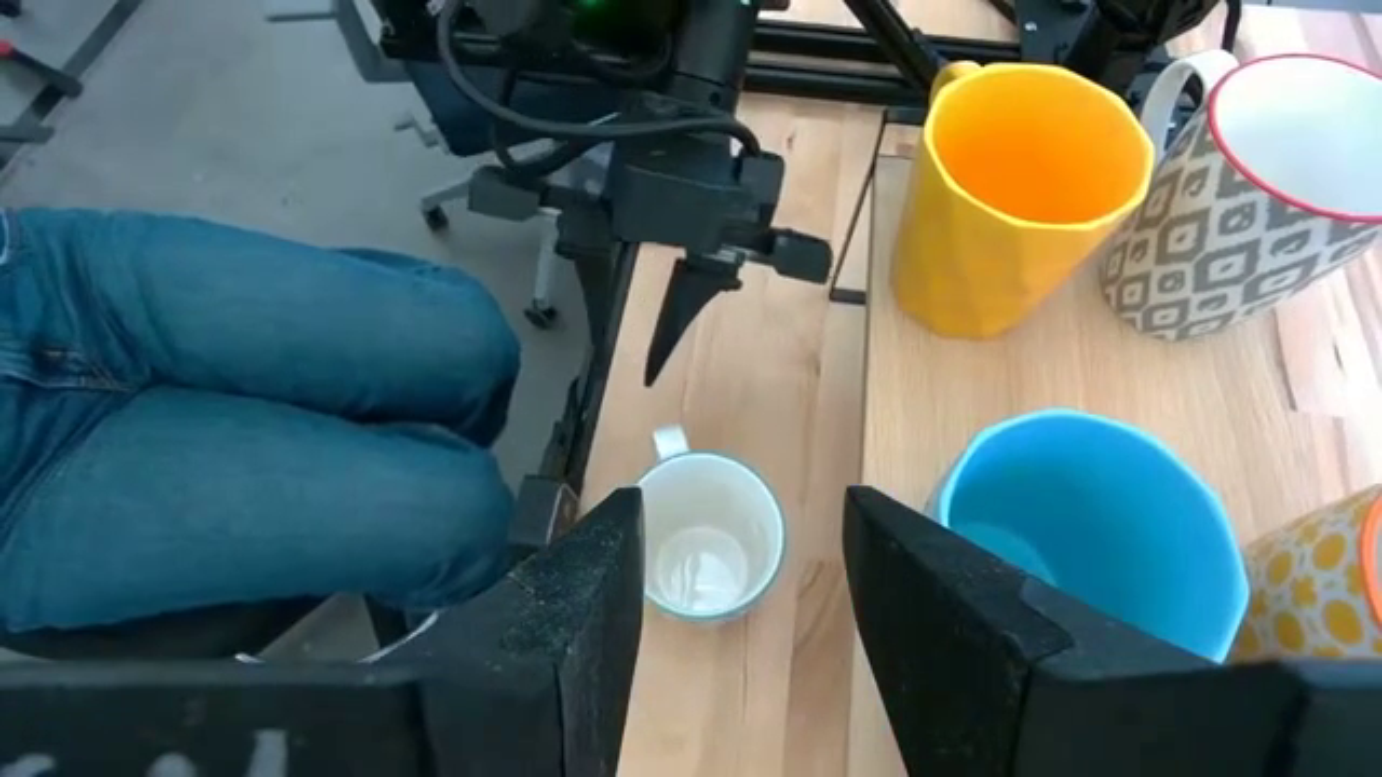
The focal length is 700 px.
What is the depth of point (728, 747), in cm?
39.1
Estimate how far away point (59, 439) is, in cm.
54.7
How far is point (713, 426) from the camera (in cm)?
48.0
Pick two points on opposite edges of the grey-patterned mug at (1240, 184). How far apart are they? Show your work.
Real size: about 10.2 cm
Edge pixels: (1240, 65), (1240, 318)
Size in the image = 318 - 65 = 253 px
